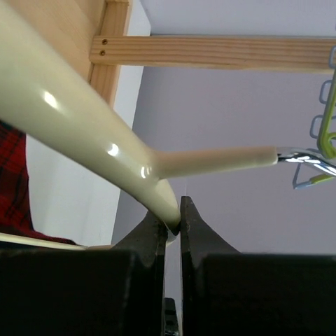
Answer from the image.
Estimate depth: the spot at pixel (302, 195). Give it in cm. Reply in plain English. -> The spot at pixel (302, 195) sits 65.8 cm from the camera.
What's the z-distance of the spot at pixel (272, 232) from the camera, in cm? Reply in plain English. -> The spot at pixel (272, 232) lies at roughly 66.2 cm from the camera.
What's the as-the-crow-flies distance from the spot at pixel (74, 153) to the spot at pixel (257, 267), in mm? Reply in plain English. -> The distance from the spot at pixel (74, 153) to the spot at pixel (257, 267) is 50 mm.
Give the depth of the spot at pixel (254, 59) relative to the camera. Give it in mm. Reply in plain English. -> Measured from the camera, the spot at pixel (254, 59) is 413 mm away.
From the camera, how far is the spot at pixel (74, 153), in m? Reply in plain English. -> The spot at pixel (74, 153) lies at roughly 0.067 m from the camera.
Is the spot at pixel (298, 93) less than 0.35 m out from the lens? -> No.
